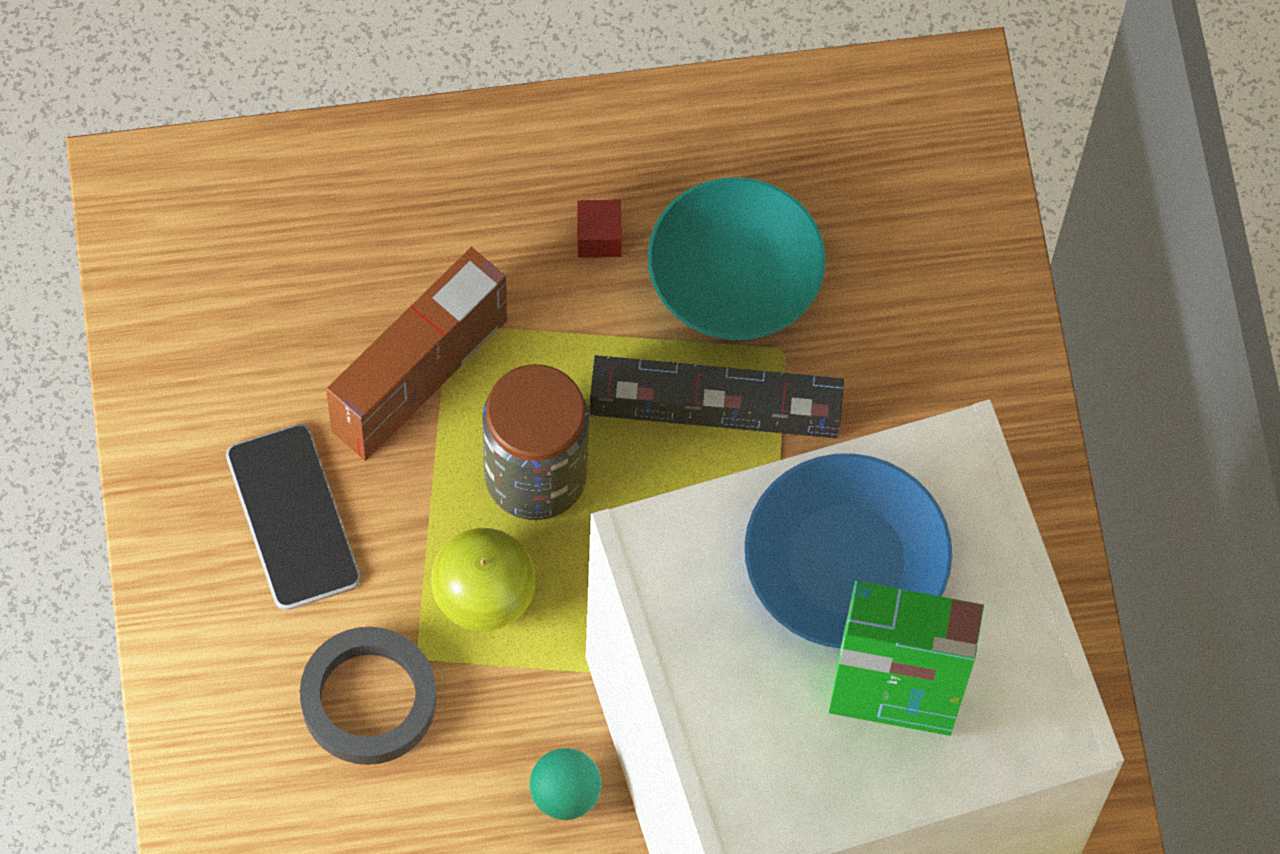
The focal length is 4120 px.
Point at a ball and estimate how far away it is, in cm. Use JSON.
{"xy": [565, 784], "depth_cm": 321.2}
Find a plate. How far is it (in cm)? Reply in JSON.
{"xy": [842, 541], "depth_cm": 299.1}
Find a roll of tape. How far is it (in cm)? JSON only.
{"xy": [350, 649], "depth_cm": 328.3}
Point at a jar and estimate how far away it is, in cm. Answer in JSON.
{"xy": [535, 442], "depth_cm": 321.9}
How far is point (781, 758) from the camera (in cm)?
293.4
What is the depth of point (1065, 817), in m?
3.028
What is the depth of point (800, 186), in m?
3.466
